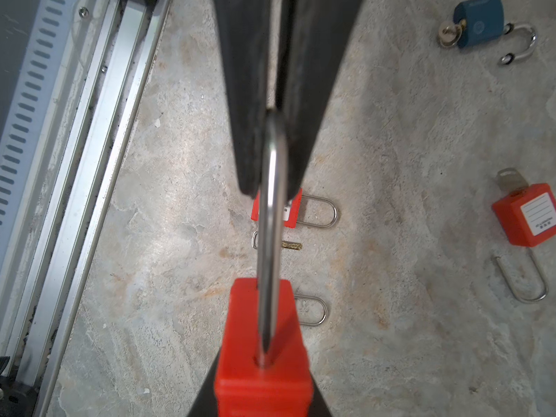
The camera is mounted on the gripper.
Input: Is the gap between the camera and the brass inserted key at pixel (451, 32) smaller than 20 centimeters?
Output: No.
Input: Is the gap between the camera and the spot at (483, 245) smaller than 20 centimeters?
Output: No.
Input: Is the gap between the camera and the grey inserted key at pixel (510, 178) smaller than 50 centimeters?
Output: Yes.
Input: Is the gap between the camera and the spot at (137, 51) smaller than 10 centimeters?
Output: No.
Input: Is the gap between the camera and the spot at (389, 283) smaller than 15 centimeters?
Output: No.
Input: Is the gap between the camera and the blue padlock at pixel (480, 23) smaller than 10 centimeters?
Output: No.
